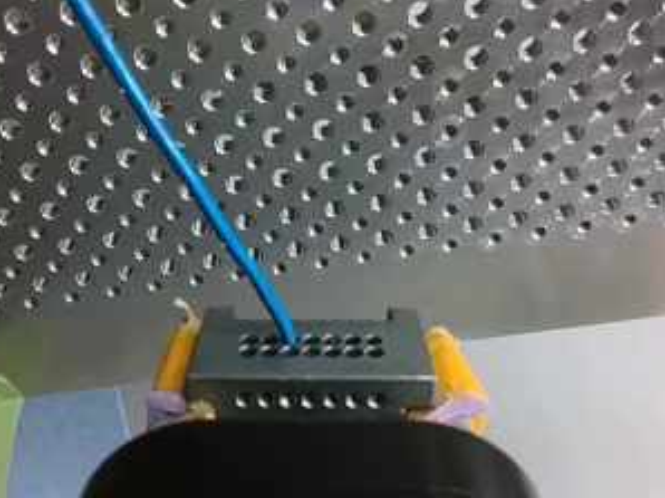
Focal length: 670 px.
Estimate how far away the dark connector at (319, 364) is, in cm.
11.1
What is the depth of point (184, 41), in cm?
24.3
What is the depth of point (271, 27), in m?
0.24
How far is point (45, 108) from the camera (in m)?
0.26
